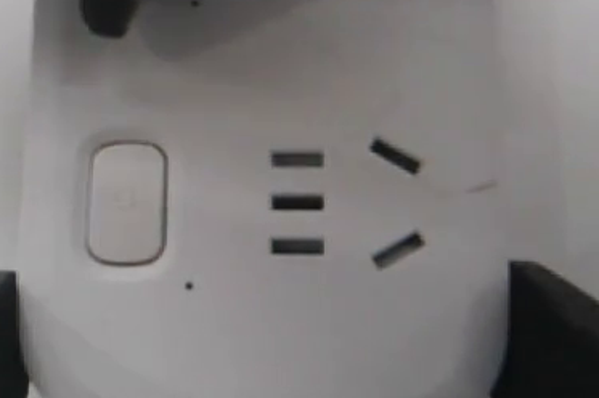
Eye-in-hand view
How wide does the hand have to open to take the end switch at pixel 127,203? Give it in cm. It's about 1.1cm across.
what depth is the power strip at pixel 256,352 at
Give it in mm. About 107mm.
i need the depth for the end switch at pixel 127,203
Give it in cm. Close to 11.2cm.
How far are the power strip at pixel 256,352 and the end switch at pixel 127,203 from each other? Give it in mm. About 27mm apart.
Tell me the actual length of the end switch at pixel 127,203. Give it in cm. 1.8cm, roughly.
